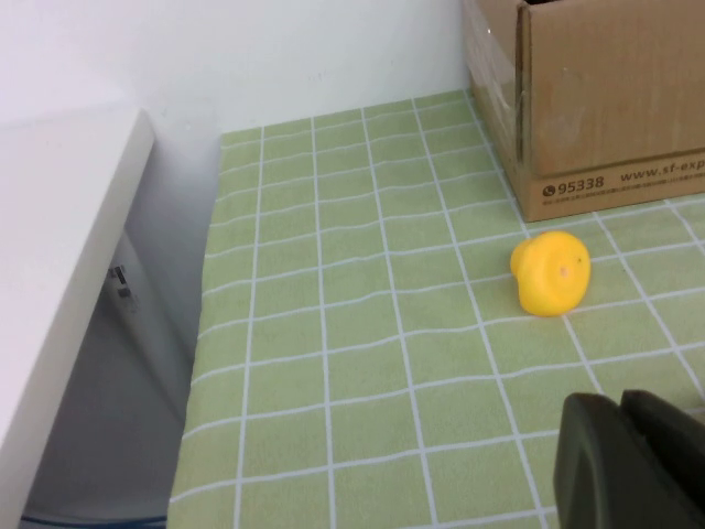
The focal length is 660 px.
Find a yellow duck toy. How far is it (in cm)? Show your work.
Location: (550, 272)
Edges: (543, 233), (563, 314)
Size in pixels = sqrt((563 - 543)^2 + (314 - 233)^2) = 83 px
Real size ≈ 4.9 cm
Distance = focal length * real size / size in pixels = 660 * 4.9 / 83 = 39.0 cm
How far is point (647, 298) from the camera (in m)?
0.39
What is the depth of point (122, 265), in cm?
62.7
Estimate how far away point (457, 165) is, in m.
0.52
